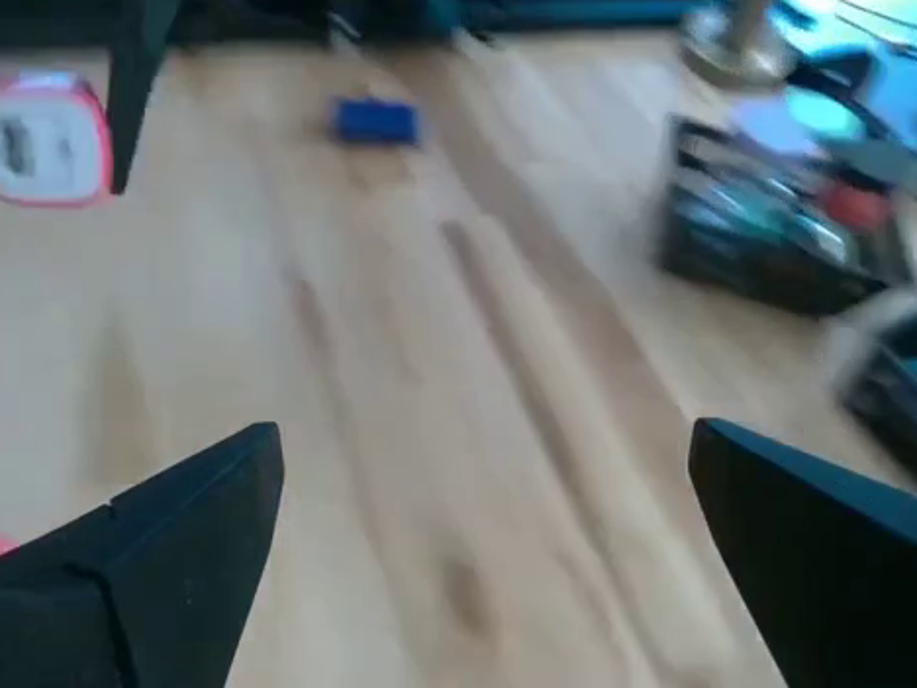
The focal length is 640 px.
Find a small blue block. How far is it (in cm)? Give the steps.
Pixel: (369, 120)
Edges: (333, 119), (416, 122)
Apparent size = sqrt((416 - 333)^2 + (122 - 119)^2) = 83 px
True size ≈ 5.7 cm
Depth = focal length * true size / apparent size = 640 * 5.7 / 83 = 44.0 cm
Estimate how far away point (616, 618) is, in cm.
27.9
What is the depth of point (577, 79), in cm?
54.6
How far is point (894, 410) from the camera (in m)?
0.343
